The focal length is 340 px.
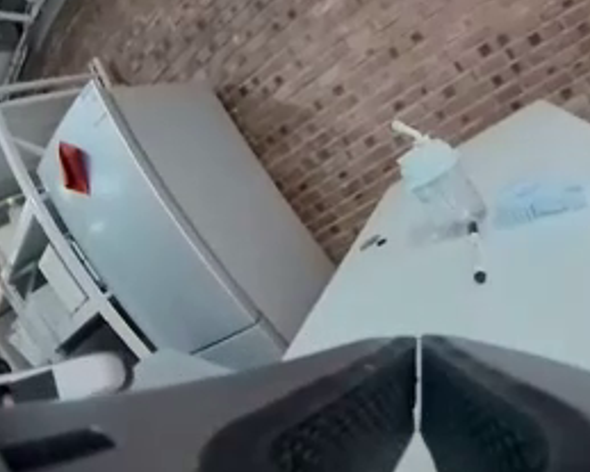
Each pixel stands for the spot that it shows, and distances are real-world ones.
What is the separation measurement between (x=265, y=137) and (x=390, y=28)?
0.689 metres

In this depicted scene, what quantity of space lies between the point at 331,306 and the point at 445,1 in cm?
106.8

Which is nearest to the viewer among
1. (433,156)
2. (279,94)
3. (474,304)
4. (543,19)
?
(474,304)

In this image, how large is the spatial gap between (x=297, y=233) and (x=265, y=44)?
773 millimetres

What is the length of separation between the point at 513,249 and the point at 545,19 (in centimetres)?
103.9

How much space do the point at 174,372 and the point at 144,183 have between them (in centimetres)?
53.5

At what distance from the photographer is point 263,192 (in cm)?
138.9

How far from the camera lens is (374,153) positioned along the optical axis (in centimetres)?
130.2

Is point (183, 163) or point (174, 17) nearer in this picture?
point (183, 163)

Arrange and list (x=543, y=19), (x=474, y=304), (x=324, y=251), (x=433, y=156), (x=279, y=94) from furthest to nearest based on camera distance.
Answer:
(x=324, y=251)
(x=279, y=94)
(x=543, y=19)
(x=433, y=156)
(x=474, y=304)

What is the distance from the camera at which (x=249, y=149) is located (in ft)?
4.757

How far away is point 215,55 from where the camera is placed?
55.61 inches

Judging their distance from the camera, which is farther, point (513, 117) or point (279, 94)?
point (279, 94)

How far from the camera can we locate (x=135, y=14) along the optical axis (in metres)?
1.506

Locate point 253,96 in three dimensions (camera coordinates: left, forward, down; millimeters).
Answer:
(193, 1416, -566)

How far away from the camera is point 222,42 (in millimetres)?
1371

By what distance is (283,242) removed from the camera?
134.8 cm

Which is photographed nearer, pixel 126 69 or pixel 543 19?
pixel 543 19

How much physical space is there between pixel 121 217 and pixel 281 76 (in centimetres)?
77.2

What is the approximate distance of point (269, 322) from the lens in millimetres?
1115

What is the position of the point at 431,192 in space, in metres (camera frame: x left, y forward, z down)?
(-0.201, 0.486, -0.061)

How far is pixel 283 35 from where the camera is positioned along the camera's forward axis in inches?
49.08

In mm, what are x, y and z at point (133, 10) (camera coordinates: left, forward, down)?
(857, 1502, -1017)
